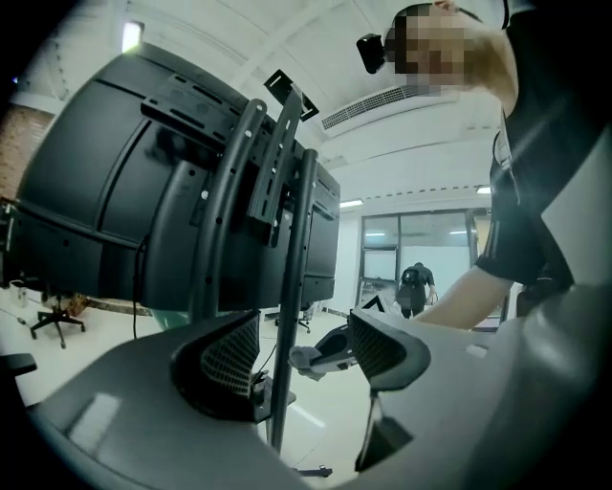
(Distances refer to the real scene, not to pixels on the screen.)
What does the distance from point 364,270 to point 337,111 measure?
3441 mm

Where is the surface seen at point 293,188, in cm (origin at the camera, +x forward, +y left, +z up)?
(41.9, 3.9, 16.3)

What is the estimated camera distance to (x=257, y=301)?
1.217 ft

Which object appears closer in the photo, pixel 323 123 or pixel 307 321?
pixel 323 123

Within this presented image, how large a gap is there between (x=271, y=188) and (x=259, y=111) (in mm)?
189

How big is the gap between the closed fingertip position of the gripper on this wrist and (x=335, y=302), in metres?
3.888

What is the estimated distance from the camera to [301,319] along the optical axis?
8.752ft

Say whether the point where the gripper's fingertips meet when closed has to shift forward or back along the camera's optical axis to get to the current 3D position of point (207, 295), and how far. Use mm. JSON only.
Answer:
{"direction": "forward", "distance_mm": 81}

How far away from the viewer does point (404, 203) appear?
3.046 metres

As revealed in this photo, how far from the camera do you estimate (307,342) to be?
1.975 m

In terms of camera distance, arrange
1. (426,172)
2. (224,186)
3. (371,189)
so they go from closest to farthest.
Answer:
(224,186)
(426,172)
(371,189)

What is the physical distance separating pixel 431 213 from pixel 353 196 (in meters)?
2.064

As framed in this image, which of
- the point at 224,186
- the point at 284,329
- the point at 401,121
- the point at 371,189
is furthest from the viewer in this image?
the point at 371,189

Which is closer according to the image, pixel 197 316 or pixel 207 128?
pixel 197 316

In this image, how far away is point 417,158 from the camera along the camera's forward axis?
1.832 meters

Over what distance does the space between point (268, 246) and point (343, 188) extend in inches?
126.98

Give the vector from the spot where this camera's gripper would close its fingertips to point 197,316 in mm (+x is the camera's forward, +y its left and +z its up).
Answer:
(70, 177, -63)

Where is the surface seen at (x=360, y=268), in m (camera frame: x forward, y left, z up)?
(3.604, -1.439, -0.690)

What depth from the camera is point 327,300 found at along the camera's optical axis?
3.717 metres

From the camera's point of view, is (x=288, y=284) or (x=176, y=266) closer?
(x=176, y=266)

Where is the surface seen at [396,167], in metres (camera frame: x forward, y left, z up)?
(2.203, -1.641, 1.347)

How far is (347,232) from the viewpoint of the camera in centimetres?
391.8

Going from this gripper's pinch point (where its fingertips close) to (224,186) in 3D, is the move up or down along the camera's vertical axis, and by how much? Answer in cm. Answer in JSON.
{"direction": "up", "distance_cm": 14.9}

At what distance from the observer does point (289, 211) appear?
1.573ft

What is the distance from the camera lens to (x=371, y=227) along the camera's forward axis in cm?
373.7

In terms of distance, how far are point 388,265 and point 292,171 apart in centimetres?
364.7

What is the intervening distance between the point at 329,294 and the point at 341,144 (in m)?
1.758
